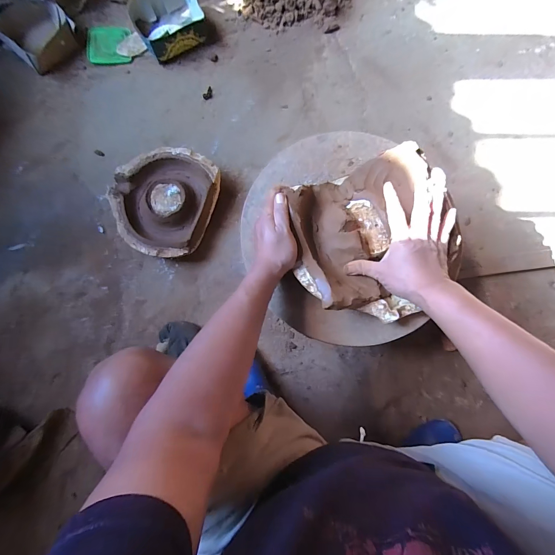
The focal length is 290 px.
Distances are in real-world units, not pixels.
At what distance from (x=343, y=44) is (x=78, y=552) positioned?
1.245 m

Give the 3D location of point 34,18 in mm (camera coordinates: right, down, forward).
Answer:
(-758, -807, 902)

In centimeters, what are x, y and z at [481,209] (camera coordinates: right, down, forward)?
(58.3, -19.5, 84.0)

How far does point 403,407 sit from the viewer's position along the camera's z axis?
73.3cm

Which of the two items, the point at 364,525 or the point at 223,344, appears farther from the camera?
the point at 223,344

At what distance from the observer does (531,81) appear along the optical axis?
890 mm

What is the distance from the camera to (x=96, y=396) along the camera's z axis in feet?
1.027

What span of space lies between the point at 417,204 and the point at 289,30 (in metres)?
0.869

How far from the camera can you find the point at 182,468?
24.6 centimetres

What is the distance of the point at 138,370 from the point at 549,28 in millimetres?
1591

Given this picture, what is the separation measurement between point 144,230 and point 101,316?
255 mm

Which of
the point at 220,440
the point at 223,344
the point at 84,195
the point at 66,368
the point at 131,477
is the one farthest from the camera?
the point at 84,195

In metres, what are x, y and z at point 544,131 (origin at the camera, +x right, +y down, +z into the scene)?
(0.879, -0.482, 0.968)

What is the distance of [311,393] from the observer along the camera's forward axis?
2.450 ft

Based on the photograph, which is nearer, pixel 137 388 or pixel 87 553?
pixel 87 553

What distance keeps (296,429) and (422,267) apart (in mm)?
316

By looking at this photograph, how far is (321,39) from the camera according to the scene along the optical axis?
943 millimetres

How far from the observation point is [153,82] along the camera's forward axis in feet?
2.914

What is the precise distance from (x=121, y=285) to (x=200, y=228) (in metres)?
0.268

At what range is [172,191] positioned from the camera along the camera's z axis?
0.764 meters

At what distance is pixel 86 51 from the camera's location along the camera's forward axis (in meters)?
0.911

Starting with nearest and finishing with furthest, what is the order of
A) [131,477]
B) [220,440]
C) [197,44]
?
[131,477] < [220,440] < [197,44]

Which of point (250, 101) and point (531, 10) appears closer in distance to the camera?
point (250, 101)
